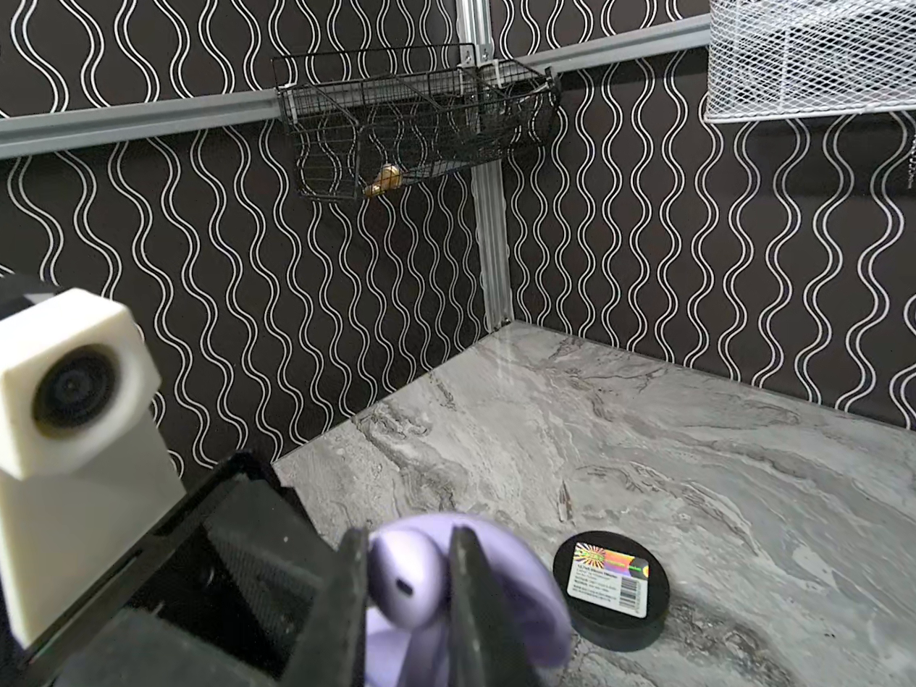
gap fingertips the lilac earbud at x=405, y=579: 1.6cm
